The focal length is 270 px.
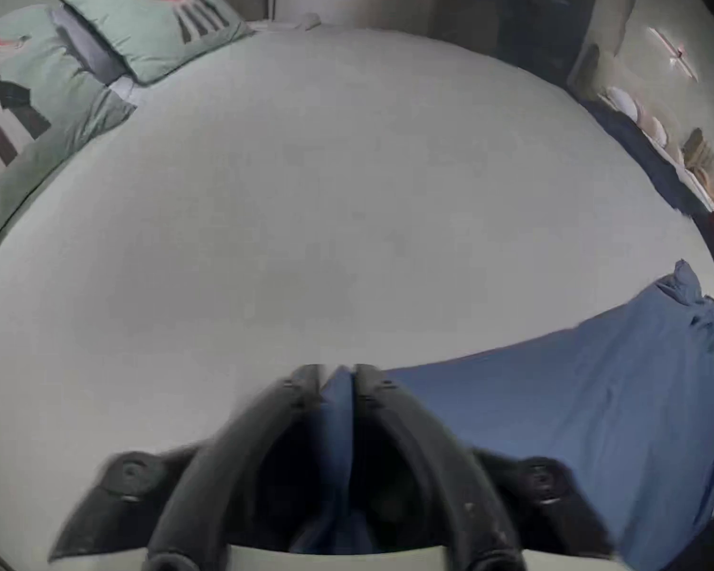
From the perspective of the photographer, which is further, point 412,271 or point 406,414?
point 412,271

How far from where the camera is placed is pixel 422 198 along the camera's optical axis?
0.630ft

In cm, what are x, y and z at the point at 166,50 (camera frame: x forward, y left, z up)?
(28.8, 35.7, 44.3)

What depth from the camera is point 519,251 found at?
7.04 inches

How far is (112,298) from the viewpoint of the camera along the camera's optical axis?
0.124m

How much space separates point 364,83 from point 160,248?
0.330 meters

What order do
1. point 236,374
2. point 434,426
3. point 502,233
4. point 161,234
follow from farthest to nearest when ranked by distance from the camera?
point 502,233 > point 161,234 > point 236,374 > point 434,426

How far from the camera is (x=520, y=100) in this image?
1.241 feet

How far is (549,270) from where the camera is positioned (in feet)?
0.570

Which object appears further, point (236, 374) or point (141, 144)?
point (141, 144)

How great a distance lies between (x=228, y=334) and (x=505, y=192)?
24.3cm

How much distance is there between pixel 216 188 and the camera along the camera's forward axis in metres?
0.176

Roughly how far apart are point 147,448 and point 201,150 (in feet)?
0.775

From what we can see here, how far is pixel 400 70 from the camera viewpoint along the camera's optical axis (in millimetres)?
352

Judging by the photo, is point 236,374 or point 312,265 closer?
point 236,374

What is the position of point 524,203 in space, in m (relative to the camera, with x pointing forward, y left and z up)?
(0.208, -0.153, 0.069)

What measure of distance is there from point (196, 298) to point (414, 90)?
370mm

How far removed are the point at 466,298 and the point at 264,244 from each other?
12.6 centimetres

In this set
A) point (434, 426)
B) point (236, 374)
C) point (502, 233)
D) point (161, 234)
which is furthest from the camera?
point (502, 233)

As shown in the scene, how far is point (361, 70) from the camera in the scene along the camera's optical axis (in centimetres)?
33.3

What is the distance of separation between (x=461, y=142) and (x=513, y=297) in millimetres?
179

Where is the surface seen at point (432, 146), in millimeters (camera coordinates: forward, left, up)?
(231, -75, 131)

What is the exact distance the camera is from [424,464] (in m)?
0.059
